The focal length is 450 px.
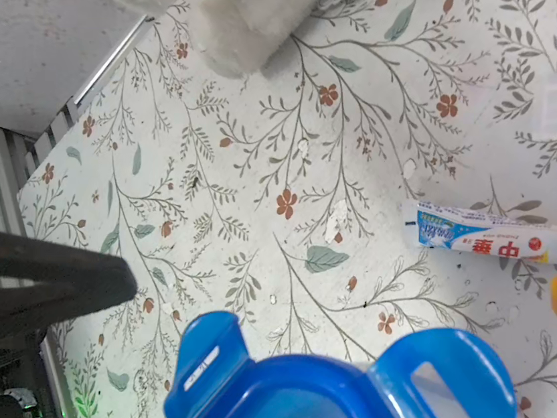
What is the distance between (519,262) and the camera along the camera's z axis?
0.703 feet

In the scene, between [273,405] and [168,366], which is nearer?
[273,405]

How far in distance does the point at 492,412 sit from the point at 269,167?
27.4 cm

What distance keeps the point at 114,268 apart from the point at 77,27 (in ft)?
1.571

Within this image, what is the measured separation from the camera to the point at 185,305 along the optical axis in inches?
14.49

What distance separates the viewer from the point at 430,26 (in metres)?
0.282

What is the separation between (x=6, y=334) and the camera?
0.163 meters

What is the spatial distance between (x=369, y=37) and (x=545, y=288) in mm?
196

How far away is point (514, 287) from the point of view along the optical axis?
0.699 feet

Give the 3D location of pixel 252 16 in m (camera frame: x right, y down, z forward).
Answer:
(-0.012, -0.118, 0.326)

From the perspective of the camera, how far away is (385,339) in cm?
25.6

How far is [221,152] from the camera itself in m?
0.379

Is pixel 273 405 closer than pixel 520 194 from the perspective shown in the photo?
Yes

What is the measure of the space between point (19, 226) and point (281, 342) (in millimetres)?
346

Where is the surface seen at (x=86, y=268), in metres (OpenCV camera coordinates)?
(-0.049, 0.016, 0.144)

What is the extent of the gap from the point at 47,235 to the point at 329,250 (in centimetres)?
31.6

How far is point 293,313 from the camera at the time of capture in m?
0.303

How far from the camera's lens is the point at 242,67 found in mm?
342

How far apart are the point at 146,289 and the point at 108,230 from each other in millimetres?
74

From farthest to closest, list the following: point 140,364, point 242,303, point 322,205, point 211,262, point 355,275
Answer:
point 140,364 → point 211,262 → point 242,303 → point 322,205 → point 355,275

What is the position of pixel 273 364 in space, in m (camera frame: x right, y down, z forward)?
(-0.001, 0.036, 0.113)

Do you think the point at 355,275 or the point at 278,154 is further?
the point at 278,154

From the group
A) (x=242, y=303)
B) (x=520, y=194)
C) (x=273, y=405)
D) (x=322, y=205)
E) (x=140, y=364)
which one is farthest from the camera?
(x=140, y=364)
